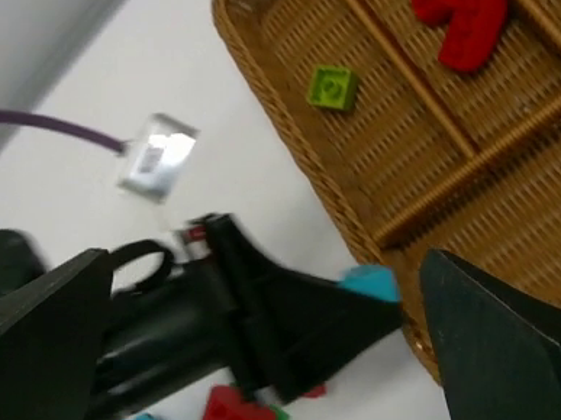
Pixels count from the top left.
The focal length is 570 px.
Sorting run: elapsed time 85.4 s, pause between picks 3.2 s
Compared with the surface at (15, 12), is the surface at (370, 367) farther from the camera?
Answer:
no
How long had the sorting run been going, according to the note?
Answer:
The sorting run had been going for 85.4 s.
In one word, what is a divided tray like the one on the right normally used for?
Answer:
Storage
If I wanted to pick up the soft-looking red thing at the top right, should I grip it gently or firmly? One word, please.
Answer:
Gently
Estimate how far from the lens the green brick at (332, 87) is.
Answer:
around 46.5 centimetres
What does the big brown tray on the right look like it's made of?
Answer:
It looks like it's made of woven wicker.
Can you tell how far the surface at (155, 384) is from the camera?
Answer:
around 29.0 centimetres
